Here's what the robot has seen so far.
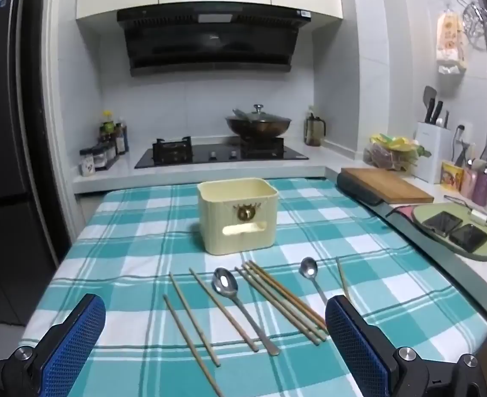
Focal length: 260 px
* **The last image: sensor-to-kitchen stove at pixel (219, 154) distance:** 118.3 cm
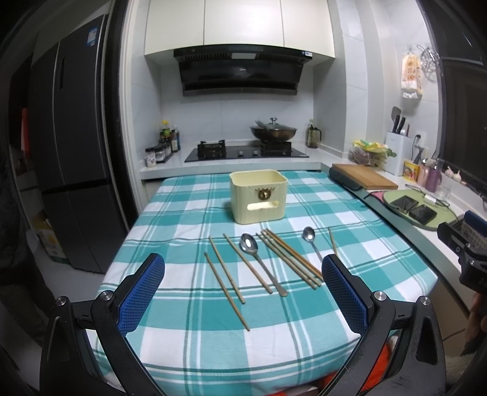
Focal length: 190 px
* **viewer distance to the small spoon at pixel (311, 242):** 46.8 cm
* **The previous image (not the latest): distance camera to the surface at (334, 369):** 28.5 cm
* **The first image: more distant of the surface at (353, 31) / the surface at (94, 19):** The surface at (353, 31)
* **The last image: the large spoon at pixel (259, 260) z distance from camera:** 41.5 cm
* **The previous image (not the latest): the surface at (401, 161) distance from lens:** 100.3 cm
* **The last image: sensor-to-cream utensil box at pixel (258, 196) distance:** 52.4 cm
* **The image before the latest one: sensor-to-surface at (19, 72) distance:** 60.8 cm
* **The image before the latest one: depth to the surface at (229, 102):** 144.7 cm
